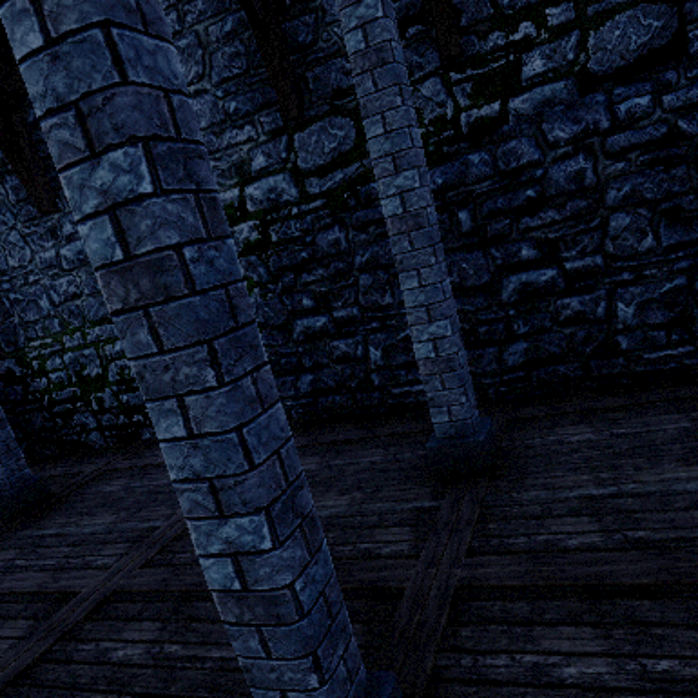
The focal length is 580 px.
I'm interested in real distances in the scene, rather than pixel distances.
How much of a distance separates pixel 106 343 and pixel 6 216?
8.26 feet

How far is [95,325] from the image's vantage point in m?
9.68

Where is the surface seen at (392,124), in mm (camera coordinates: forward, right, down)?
(4730, 347, -1720)

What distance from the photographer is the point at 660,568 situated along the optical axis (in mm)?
3229

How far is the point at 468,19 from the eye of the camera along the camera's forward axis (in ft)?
22.0

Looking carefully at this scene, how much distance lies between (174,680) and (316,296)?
545 cm

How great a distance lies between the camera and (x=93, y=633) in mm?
4232

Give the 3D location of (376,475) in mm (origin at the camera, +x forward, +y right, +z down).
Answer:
(5791, 282, 1309)

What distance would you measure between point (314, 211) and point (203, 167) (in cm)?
596

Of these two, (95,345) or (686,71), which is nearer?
(686,71)

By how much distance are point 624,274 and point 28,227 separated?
879cm

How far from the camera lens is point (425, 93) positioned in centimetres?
705

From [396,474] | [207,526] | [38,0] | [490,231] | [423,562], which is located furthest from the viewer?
[490,231]

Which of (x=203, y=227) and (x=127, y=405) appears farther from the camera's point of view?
(x=127, y=405)

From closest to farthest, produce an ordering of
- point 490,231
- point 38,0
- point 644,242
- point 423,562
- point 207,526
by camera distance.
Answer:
point 38,0 < point 207,526 < point 423,562 < point 644,242 < point 490,231

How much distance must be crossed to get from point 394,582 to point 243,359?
8.02 ft

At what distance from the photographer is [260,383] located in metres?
2.10

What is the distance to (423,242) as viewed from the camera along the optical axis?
4865 millimetres

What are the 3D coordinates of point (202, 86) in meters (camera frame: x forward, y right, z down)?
(8.00, -1.89, -3.36)

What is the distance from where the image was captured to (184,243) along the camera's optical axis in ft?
6.11

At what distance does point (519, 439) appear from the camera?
5754mm

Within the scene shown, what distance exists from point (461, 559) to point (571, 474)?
146 cm

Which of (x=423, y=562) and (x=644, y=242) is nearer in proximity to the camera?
(x=423, y=562)
